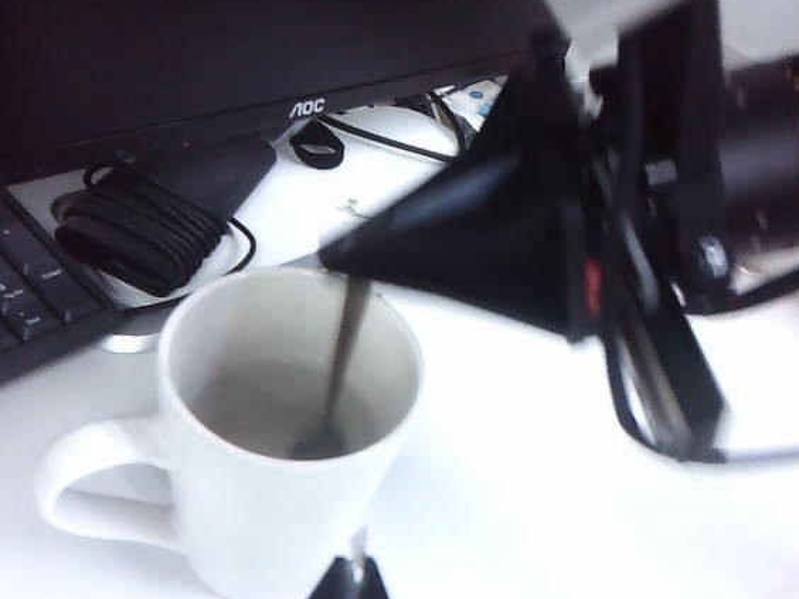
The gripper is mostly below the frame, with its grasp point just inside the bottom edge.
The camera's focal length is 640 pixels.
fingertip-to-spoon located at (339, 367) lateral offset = left by 0.022 m
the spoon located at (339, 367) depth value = 0.241 m
